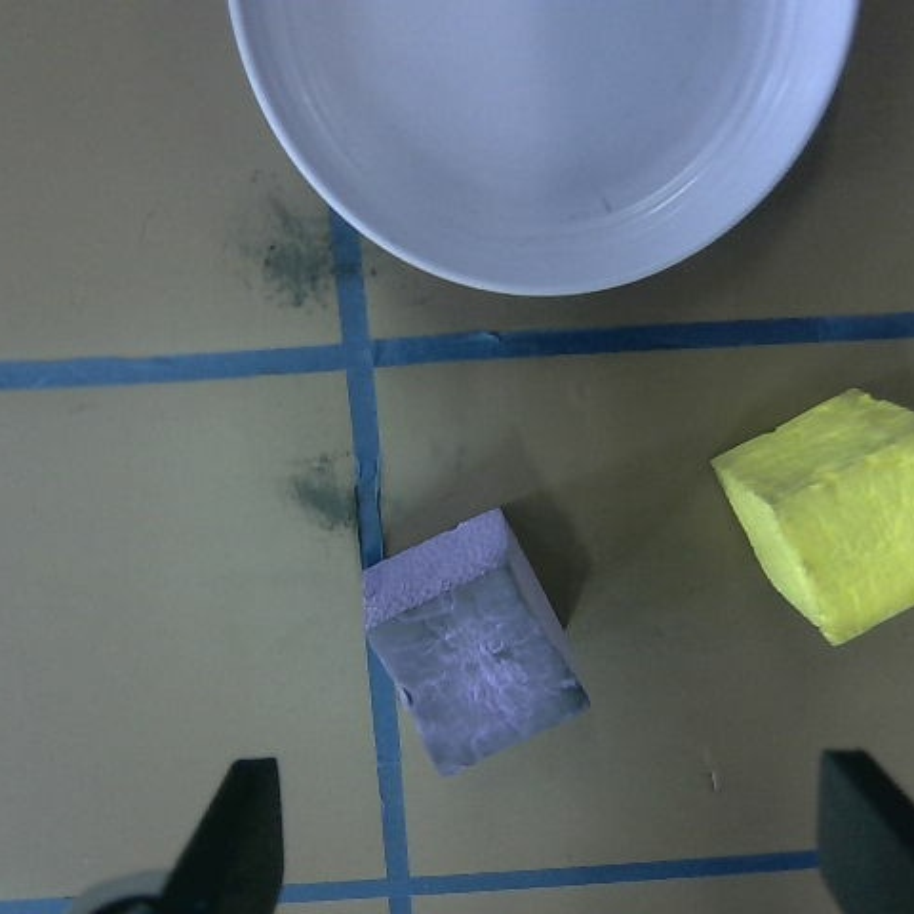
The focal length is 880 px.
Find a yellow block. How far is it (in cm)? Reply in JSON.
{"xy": [854, 513], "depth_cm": 28.8}
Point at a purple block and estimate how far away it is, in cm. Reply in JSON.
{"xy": [473, 640], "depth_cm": 29.5}
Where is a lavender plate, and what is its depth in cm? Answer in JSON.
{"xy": [545, 136], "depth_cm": 30.7}
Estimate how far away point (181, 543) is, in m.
0.342
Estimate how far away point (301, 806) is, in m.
0.374
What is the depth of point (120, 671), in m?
0.355
